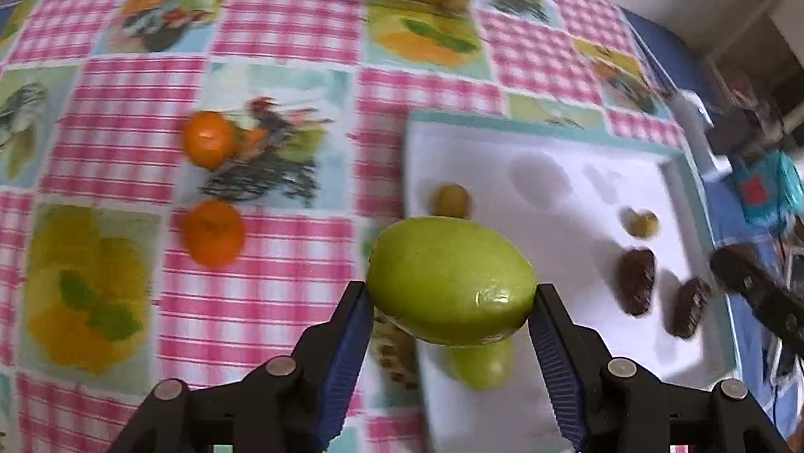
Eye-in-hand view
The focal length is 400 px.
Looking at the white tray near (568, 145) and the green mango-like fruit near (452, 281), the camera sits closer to the green mango-like fruit.
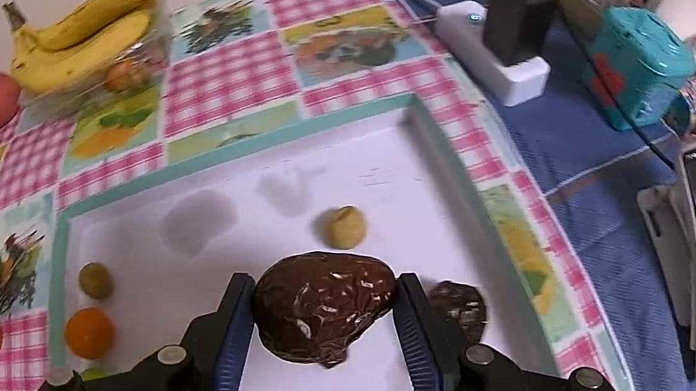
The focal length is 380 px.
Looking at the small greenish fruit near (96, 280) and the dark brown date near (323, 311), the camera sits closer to the dark brown date.
